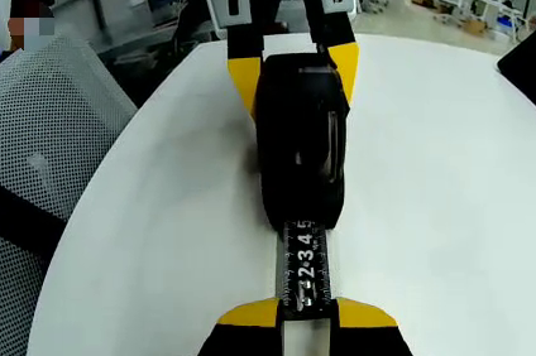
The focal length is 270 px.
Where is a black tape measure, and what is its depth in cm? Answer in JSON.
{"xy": [306, 275], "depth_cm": 12.5}
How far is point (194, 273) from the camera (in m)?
0.141
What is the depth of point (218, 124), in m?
0.255
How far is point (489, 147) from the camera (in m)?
0.217
